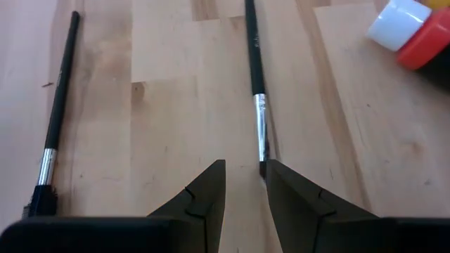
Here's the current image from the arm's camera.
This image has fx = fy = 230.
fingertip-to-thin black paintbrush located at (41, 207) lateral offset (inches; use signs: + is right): -4.3
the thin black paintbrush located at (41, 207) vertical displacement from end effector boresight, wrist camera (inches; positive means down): 1.0
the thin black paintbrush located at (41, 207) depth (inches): 4.7
